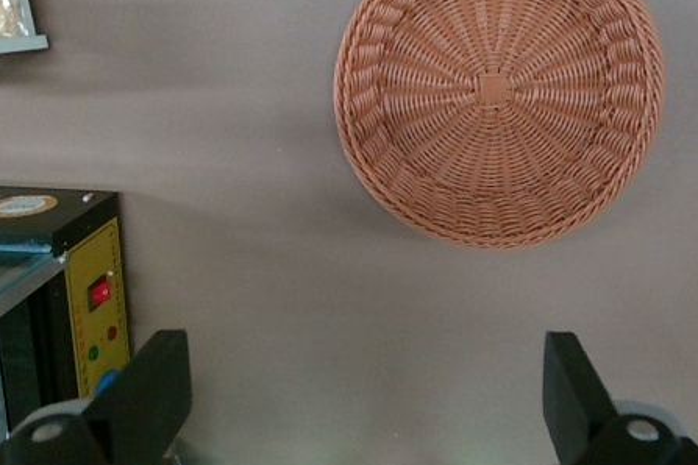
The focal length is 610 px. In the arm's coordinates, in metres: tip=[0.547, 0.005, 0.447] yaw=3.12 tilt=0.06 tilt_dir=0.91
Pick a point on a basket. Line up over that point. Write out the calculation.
Basket: at (497, 86)
Spot straight below the gripper: (416, 106)
Gap right in the image ≈ 0.078 m
Gap up in the image ≈ 0.019 m
Image right, in the arm's axes = (cos(yaw), sin(yaw)) = (cos(3.12), sin(3.12)) = (-1.000, 0.022)
Image up, in the arm's axes = (-sin(yaw), cos(yaw)) = (-0.022, -1.000)
Move = gap right × image right + gap up × image up = 0.078 × (-1.000, 0.022) + 0.019 × (-0.022, -1.000) = (-0.078, -0.017) m
New position = tip + move = (0.547, 0.005) + (-0.078, -0.017) = (0.469, -0.012) m
Length of the move = √((-0.078)² + (-0.017)²) = 0.080 m
Lined up before the move (within 0.02 m)? 0.080 ≥ 0.02, so no
